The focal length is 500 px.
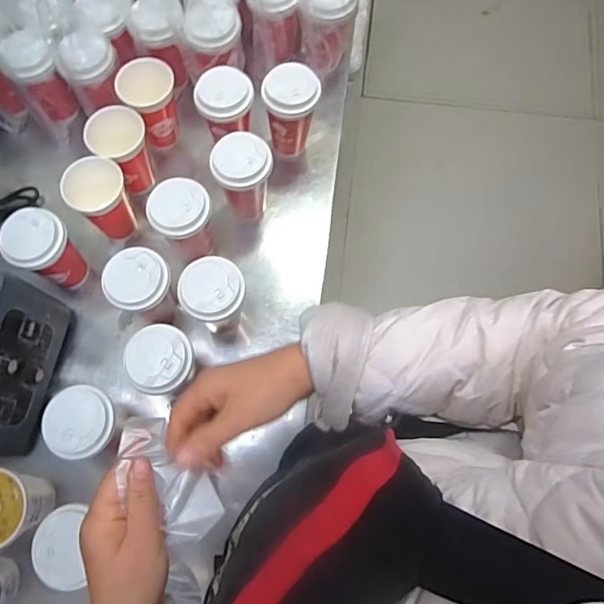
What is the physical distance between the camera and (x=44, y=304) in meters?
0.651

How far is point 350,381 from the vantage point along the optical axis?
0.361 metres

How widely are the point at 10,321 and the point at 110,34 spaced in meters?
0.452

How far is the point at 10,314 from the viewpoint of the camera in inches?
23.08

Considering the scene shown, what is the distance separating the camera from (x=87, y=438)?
55.5cm

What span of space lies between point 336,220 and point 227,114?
41.46 inches

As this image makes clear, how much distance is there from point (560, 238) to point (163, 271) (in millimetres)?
1640

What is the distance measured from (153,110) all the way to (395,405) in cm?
58.1

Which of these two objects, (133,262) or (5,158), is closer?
(133,262)

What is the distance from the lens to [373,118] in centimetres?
196.6

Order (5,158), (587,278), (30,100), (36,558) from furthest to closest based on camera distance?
(587,278) > (5,158) > (30,100) > (36,558)

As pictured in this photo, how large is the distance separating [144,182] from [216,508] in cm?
55.2

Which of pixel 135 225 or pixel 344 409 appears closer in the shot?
pixel 344 409

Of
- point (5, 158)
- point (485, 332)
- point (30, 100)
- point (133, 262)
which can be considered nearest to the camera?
point (485, 332)

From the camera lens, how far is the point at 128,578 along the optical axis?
33.1cm

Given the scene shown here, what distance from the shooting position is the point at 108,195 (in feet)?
2.226

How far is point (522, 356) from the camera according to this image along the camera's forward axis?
1.165 feet

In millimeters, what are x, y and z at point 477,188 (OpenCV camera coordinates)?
(659, -435, 1973)

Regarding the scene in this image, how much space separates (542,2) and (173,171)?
2.126 metres

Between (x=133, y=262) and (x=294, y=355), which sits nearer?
(x=294, y=355)

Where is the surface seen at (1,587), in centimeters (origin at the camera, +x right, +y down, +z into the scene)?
(-37.0, 35.0, 59.7)

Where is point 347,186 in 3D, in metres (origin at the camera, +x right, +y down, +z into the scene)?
(0.151, -0.398, 1.744)

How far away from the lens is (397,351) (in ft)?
1.183
